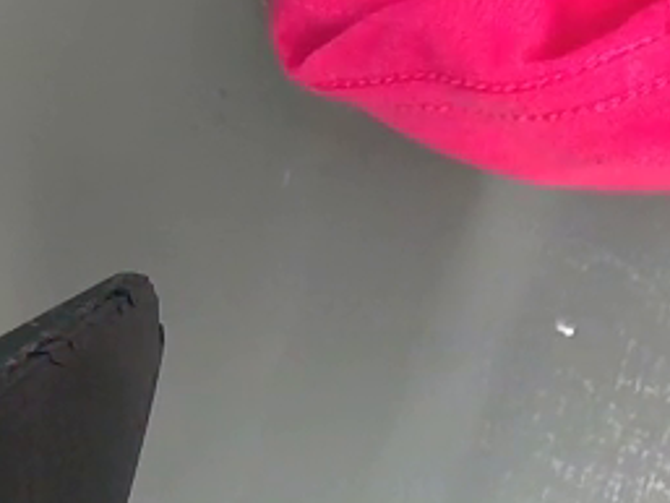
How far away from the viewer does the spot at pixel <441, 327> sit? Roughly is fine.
around 22 cm
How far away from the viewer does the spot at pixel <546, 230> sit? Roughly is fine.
around 22 cm
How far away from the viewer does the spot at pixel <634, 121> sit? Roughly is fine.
around 18 cm
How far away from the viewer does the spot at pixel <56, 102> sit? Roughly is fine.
around 21 cm
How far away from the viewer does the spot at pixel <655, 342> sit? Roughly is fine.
around 22 cm
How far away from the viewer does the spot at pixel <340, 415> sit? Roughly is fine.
around 22 cm
